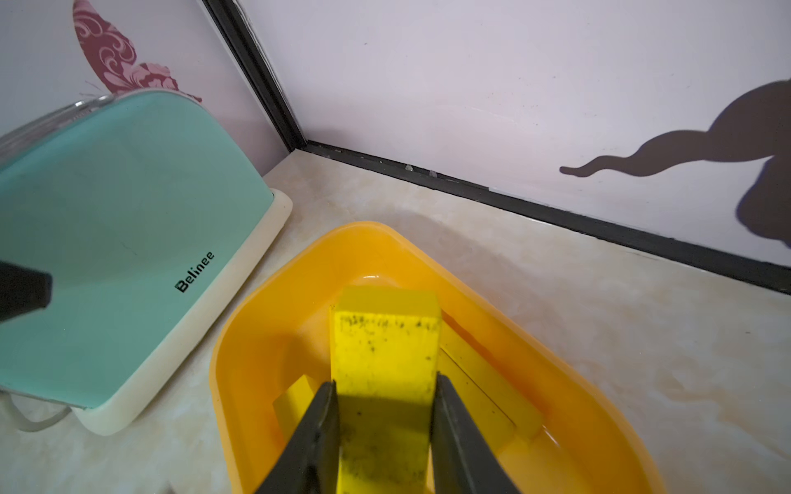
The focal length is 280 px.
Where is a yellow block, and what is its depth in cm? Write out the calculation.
Position in the image: (385, 321)
Edge pixels: (337, 390), (434, 390)
Size in the image = 434 − 337 = 97 px
Real size ≈ 2.9 cm
Depth = focal length × real size ÷ size in the image = 280 × 2.9 ÷ 97 = 8.4 cm
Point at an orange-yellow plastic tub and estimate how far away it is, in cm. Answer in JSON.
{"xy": [586, 453], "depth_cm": 14.9}
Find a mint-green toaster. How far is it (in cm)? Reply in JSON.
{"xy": [141, 210], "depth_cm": 23.4}
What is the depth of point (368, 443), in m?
0.086
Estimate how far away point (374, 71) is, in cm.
34.0
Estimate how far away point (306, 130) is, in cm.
51.8
